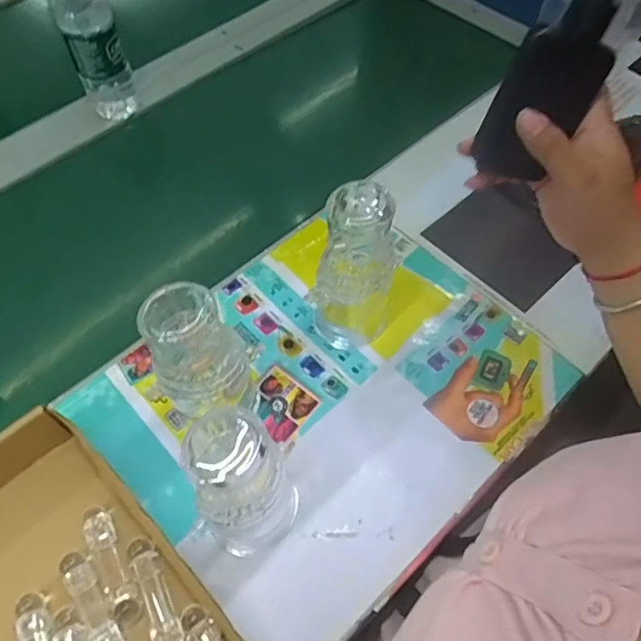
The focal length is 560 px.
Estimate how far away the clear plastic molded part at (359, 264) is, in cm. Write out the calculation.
Opposite edges: (371, 180), (341, 348)
Real size ≈ 15.3 cm
Apparent size = √((371 − 341)² + (348 − 180)²) = 171 px
Distance = focal length × real size / apparent size = 560 × 15.3 / 171 = 50.1 cm
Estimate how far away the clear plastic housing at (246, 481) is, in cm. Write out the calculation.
Opposite edges: (212, 410), (265, 546)
Real size ≈ 10.6 cm
Apparent size = √((265 − 212)² + (546 − 410)²) = 146 px
Distance = focal length × real size / apparent size = 560 × 10.6 / 146 = 40.7 cm
